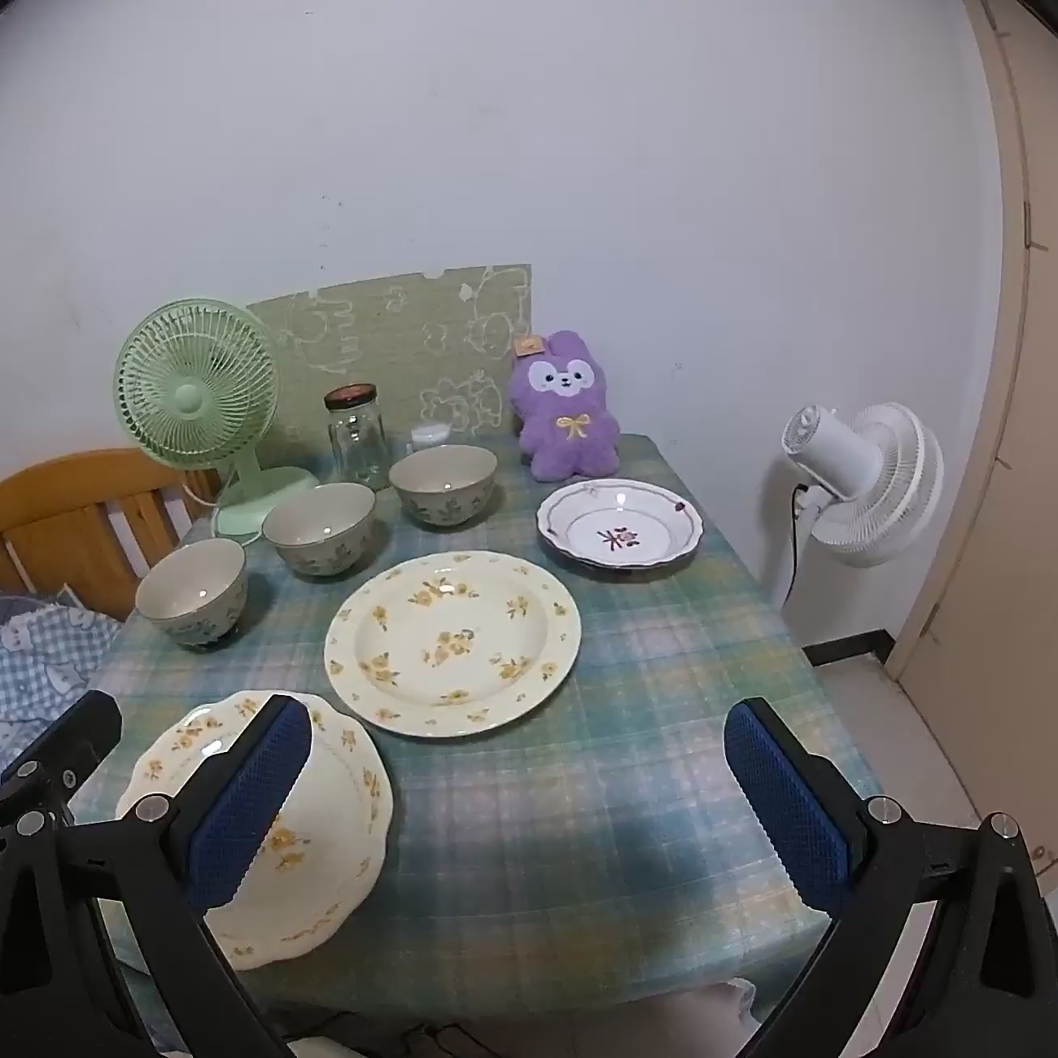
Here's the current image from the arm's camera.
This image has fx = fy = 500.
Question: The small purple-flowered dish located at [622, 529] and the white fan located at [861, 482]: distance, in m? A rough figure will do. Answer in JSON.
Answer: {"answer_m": 0.44}

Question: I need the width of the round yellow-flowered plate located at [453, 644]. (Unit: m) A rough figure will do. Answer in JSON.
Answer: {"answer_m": 0.20}

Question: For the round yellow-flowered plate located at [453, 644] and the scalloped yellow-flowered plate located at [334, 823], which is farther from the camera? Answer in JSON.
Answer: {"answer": "round yellow-flowered plate"}

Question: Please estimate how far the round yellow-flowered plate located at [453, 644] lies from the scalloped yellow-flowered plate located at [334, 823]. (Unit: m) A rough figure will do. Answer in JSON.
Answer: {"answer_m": 0.18}

